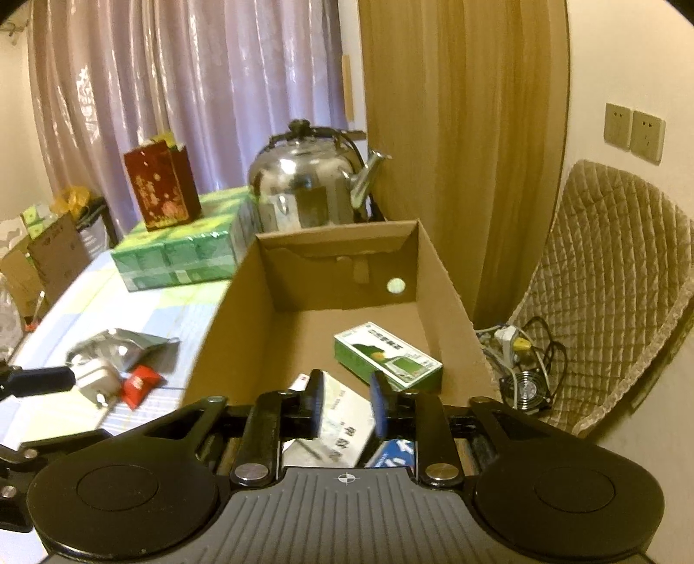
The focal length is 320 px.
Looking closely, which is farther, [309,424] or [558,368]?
[558,368]

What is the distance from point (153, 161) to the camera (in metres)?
0.46

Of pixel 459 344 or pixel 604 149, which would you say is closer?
pixel 459 344

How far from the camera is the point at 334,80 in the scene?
3.846ft

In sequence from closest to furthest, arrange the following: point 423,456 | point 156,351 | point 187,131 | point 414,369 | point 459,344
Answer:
point 423,456 → point 459,344 → point 414,369 → point 156,351 → point 187,131

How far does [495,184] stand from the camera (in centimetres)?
67.7

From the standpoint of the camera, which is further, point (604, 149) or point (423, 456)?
point (604, 149)

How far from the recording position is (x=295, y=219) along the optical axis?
565mm

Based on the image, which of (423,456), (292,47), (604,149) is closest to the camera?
(423,456)

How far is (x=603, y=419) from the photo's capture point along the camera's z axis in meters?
0.53

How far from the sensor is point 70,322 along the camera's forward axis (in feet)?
1.61

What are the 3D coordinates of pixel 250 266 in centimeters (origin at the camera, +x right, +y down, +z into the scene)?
(-11.4, -4.0, 37.3)

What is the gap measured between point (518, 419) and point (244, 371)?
295 millimetres

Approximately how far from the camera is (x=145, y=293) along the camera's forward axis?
1.801ft

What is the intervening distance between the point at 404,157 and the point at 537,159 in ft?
1.11

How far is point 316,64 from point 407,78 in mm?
854

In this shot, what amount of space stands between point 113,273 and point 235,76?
3.550 feet

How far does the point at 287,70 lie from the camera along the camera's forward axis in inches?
45.15

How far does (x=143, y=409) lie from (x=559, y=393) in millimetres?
790

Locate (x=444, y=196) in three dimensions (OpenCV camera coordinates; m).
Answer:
(0.225, -0.238, 0.694)

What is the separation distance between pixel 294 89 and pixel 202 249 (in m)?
1.08

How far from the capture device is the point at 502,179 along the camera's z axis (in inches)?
26.31

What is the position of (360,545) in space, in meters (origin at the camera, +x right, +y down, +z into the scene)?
(0.002, 0.037, 0.039)
